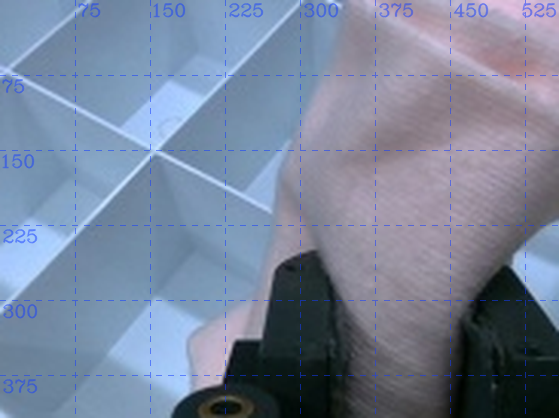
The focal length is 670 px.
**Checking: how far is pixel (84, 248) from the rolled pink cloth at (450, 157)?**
13.7 cm.

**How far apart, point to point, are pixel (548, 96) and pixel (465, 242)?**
1.9 cm.

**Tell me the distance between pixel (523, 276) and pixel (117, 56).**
16.8 cm.

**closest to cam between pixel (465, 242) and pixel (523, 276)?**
Pixel (465, 242).

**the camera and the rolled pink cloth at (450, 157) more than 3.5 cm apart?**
Yes.

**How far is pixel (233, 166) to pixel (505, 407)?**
17.7 cm.

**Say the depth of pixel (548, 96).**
7.5 cm.

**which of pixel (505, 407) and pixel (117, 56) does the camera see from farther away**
Pixel (117, 56).

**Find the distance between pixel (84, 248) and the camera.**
19.1 cm.

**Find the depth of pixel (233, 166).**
23.7 cm.

